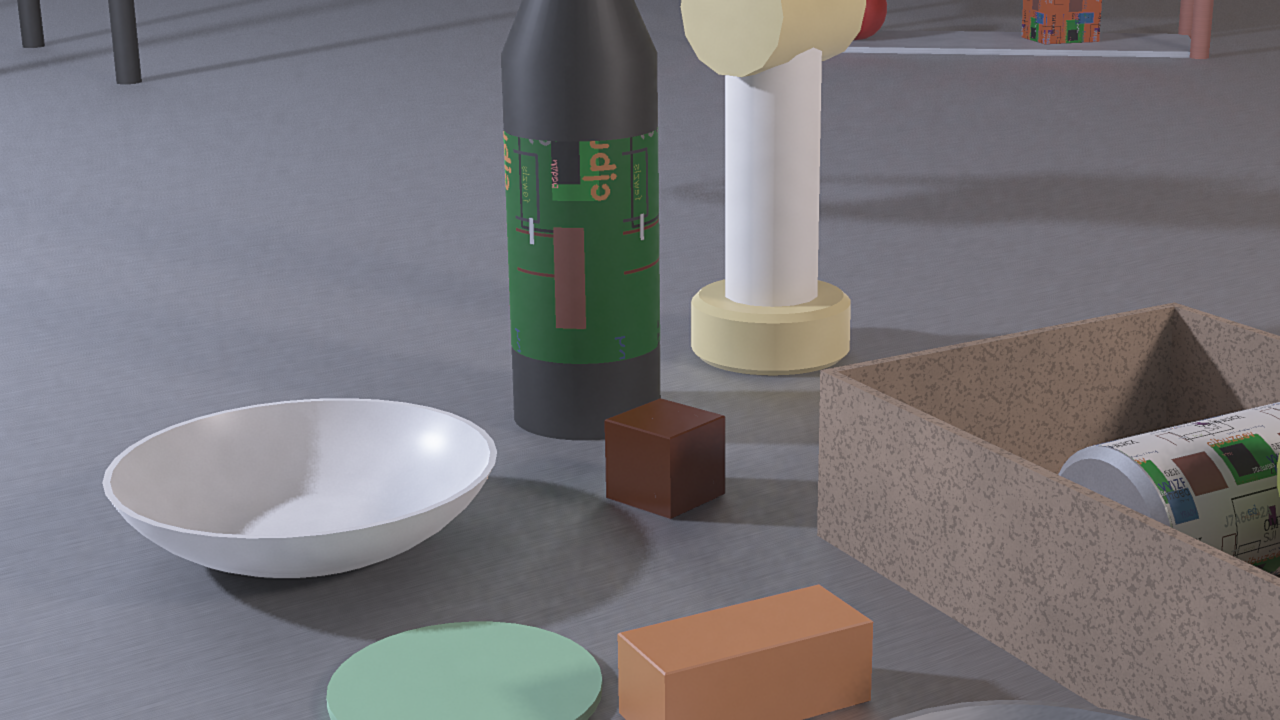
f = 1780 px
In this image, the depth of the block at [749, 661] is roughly 60 centimeters.
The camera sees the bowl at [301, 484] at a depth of 81 centimeters.
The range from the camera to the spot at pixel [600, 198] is 85 centimeters.
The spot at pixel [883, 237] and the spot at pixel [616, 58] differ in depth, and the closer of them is the spot at pixel [616, 58].
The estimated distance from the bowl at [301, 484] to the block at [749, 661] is 29 centimeters.
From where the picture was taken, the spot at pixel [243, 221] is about 135 centimeters away.
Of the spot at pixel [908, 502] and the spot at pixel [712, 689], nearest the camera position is the spot at pixel [712, 689].
